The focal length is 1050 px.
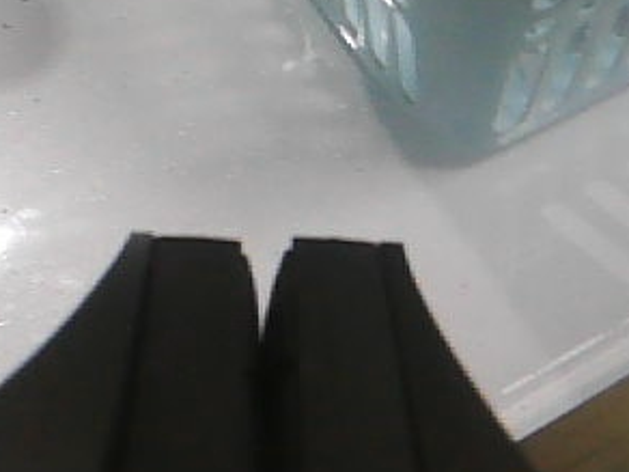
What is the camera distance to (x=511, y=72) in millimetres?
347

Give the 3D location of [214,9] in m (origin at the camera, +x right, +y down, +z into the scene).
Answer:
(-0.043, -0.096, 0.444)

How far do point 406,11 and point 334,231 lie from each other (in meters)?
0.097

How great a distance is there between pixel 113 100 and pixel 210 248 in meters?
0.325

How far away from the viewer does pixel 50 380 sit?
8.6 cm

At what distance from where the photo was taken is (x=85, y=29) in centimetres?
44.3

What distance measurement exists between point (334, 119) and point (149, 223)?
0.083m

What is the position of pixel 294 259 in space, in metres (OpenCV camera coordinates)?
(-0.002, 0.002, 0.111)

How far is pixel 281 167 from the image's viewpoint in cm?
40.8

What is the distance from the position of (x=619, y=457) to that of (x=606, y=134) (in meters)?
0.825

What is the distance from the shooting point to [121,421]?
0.084 metres

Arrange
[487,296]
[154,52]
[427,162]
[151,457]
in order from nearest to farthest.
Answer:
1. [151,457]
2. [487,296]
3. [427,162]
4. [154,52]

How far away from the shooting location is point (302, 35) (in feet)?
1.430

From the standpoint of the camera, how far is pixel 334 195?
0.401 m

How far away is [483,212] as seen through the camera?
1.299 ft

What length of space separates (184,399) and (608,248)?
32.1 centimetres

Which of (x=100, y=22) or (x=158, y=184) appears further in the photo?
(x=100, y=22)

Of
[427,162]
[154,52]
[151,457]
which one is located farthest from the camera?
[154,52]

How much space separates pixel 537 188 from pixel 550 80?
0.155 feet

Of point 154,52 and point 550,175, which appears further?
point 154,52

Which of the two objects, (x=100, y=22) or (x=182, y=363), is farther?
(x=100, y=22)

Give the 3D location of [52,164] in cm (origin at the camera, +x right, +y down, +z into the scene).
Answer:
(-10.3, -2.8, 41.3)

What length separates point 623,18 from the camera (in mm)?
374
